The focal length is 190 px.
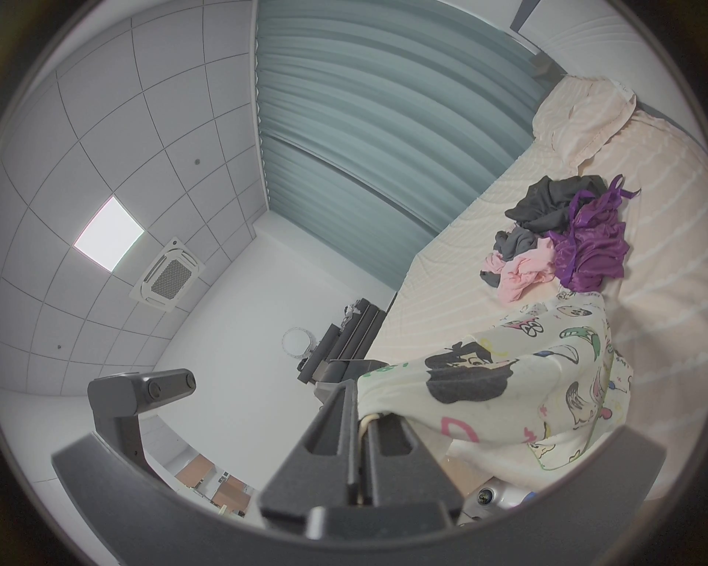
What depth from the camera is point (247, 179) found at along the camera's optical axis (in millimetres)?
2415

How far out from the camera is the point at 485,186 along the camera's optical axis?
126.8cm

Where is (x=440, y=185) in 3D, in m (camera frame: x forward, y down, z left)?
(1.503, -0.877, -0.779)

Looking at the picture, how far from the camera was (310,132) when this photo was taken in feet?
5.487

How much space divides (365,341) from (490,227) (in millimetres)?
2523

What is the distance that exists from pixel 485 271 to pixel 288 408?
330.5 cm

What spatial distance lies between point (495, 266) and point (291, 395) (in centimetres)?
327.1

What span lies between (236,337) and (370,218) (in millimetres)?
2867

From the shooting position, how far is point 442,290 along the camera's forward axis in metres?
0.969

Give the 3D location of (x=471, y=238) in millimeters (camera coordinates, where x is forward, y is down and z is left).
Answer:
(960, -252, -670)

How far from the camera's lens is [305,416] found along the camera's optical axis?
2.691 m

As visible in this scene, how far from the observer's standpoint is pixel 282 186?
103.92 inches

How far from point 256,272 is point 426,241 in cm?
293.1

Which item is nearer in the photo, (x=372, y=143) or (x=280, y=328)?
(x=372, y=143)

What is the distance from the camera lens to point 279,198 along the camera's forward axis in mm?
2942

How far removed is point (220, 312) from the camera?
9.683ft

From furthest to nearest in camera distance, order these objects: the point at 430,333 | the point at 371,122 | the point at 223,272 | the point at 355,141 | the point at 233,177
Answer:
1. the point at 223,272
2. the point at 233,177
3. the point at 355,141
4. the point at 371,122
5. the point at 430,333

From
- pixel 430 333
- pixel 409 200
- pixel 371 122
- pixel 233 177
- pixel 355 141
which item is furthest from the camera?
pixel 233 177

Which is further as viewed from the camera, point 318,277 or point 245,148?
point 318,277

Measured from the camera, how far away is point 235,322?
2.962 meters

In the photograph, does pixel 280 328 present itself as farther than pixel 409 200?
Yes

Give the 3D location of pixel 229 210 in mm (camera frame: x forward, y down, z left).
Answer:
(2472, -1104, 1871)

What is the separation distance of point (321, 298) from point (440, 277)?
259.8cm
